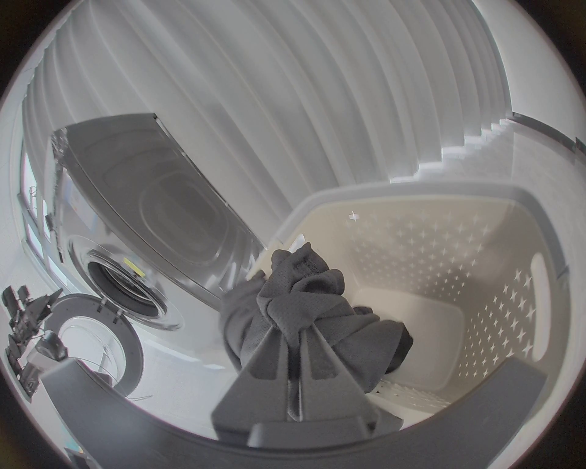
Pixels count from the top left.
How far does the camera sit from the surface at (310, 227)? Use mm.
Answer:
I'd say 301 millimeters.
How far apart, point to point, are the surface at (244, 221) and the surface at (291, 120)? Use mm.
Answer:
They're about 437 millimeters apart.
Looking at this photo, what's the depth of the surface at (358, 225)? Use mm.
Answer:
I'd estimate 288 millimeters.
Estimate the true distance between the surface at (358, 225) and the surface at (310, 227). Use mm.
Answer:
I get 91 millimeters.
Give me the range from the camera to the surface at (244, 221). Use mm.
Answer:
Depth: 648 millimeters.
